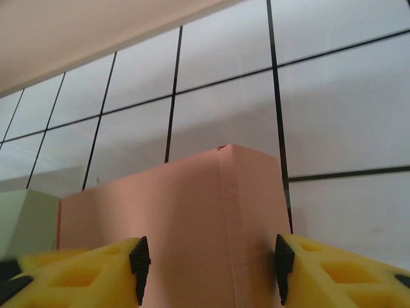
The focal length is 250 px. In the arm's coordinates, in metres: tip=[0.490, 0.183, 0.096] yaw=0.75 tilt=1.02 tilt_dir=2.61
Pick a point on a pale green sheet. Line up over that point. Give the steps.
Pale green sheet: pixel (26, 221)
Going straight down, the gripper lands at: (222, 253)
Offset right in the picture ≈ -0.202 m
Offset up in the picture ≈ 0.043 m
Picture right, in the arm's axes = (cos(yaw), sin(yaw)) = (cos(0.75), sin(0.75)) = (0.732, 0.682)
Picture up, in the arm's axes = (-sin(yaw), cos(yaw)) = (-0.682, 0.732)
Move = offset right × picture right + offset up × picture up = -0.202 × (0.732, 0.682) + 0.043 × (-0.682, 0.732) = (-0.177, -0.106) m
New position = tip + move = (0.490, 0.183) + (-0.177, -0.106) = (0.313, 0.077) m
Distance to move = √((-0.177)² + (-0.106)²) = 0.206 m
Already lined up (within 0.02 m)? 0.206 ≥ 0.02, so no
